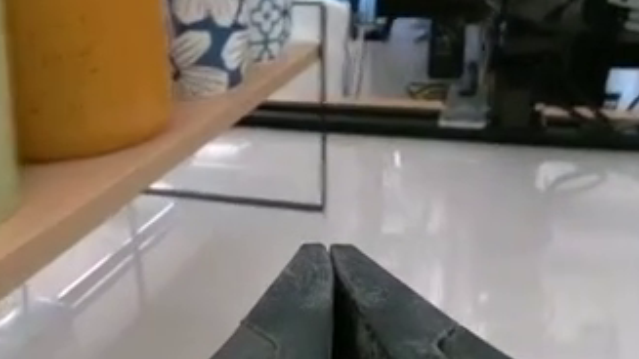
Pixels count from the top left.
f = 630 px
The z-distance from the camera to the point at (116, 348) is 39.5 centimetres.
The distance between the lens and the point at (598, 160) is 67.9 centimetres.
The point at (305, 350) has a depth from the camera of 6.9 centimetres.
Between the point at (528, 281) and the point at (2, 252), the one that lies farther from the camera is the point at (528, 281).
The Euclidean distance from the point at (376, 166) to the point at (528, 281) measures 25.1 centimetres.
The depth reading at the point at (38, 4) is 23.8 centimetres.
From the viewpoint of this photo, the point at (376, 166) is 68.0 centimetres away.
